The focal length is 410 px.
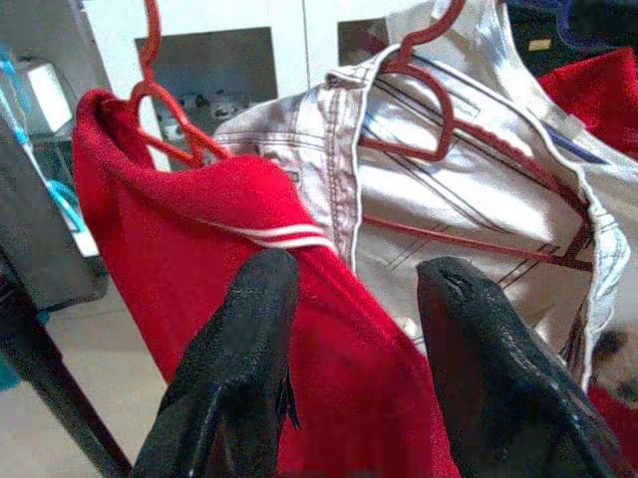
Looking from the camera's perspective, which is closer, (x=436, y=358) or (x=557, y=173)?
(x=436, y=358)

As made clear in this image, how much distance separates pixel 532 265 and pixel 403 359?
0.607ft

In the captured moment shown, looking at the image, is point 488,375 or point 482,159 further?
point 482,159

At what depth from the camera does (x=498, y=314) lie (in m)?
0.07

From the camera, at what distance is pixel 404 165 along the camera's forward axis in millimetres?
278

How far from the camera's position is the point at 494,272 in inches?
11.19

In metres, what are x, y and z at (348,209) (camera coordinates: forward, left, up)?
(0.267, -0.016, 0.019)

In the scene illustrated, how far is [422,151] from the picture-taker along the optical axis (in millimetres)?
265

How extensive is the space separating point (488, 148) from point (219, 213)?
0.18 m

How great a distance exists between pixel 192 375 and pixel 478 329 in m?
0.05

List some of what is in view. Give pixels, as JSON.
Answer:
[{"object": "red hanger", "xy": [429, 90]}]

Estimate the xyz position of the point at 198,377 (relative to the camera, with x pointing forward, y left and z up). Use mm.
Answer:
(61, 19, -21)

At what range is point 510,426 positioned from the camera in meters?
0.06

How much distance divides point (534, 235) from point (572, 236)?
0.02m

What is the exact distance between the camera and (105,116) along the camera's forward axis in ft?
0.83

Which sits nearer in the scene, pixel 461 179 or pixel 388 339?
pixel 388 339

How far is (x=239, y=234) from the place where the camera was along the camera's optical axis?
0.16m

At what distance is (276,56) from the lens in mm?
747
